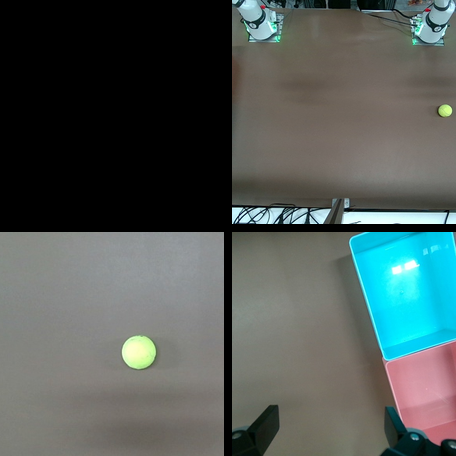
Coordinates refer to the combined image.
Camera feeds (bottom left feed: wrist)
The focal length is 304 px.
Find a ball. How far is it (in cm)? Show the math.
Position in the image: (139, 351)
Edge pixels: (121, 352), (156, 352)
Size in the image = 156 - 121 = 35 px
Physical size ≈ 6.7 cm
Distance from the camera = focal length * physical size / size in the image = 304 * 6.7 / 35 = 58.2 cm
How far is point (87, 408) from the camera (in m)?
0.648
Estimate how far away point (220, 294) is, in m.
0.599
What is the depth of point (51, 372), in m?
0.638
